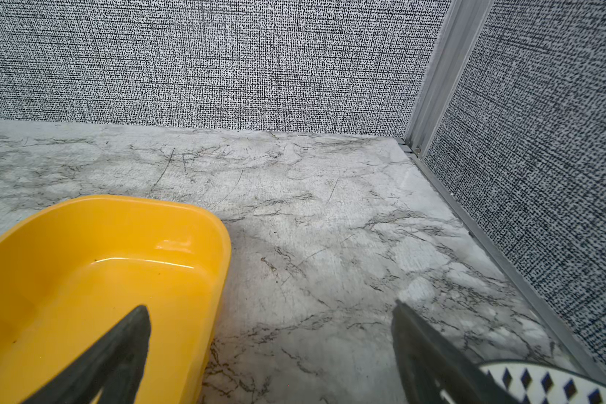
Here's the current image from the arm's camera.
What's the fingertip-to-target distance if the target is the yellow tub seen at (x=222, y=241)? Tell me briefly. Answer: 10 centimeters from the fingertips.
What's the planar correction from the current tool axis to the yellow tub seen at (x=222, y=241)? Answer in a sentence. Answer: Move 4 centimeters to the left and 3 centimeters down.
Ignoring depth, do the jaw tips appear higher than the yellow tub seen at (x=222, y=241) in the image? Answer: No.
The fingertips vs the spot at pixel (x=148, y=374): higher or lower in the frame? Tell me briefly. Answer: In the frame, the fingertips appear higher than the spot at pixel (x=148, y=374).
